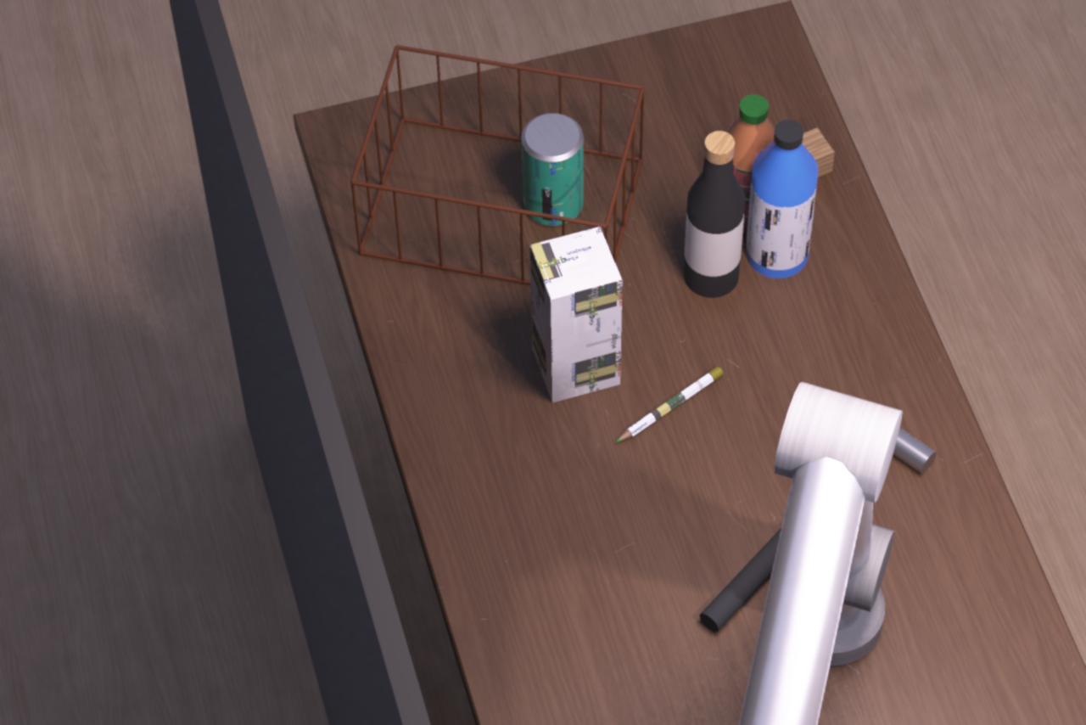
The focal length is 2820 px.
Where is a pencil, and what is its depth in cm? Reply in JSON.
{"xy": [672, 403], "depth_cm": 294.9}
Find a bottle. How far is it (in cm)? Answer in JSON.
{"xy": [714, 222], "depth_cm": 292.3}
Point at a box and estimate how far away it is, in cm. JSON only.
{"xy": [576, 313], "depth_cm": 284.0}
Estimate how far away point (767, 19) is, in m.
3.252
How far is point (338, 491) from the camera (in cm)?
222.8
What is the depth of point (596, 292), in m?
2.821
